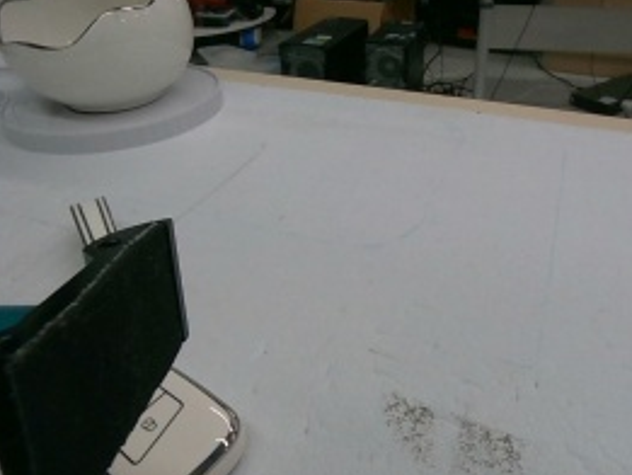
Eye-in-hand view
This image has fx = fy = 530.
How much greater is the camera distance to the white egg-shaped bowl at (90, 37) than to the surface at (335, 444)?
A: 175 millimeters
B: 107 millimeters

A

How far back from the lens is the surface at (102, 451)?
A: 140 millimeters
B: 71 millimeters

B

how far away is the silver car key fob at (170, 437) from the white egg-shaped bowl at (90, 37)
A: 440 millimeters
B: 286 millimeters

B

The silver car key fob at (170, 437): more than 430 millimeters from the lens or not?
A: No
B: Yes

A

